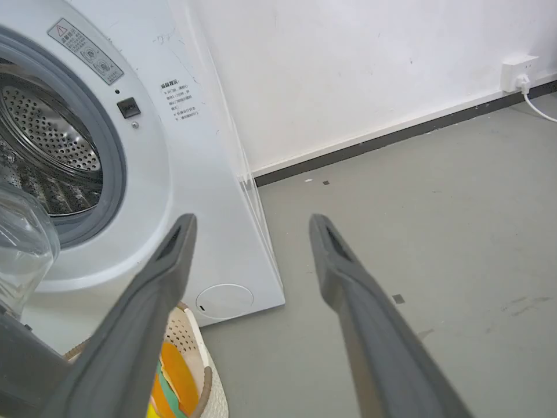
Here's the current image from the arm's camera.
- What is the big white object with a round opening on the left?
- It is a front-loading washing machine.
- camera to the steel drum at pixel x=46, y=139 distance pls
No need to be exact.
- ~26 inches
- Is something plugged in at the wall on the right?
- Yes, a white plug and cord.
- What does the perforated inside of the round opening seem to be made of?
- Shiny metal, likely steel
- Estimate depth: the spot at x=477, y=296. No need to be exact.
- ~22 inches
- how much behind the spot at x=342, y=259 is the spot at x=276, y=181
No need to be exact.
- ~37 inches
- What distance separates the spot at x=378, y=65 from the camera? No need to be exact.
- ~34 inches
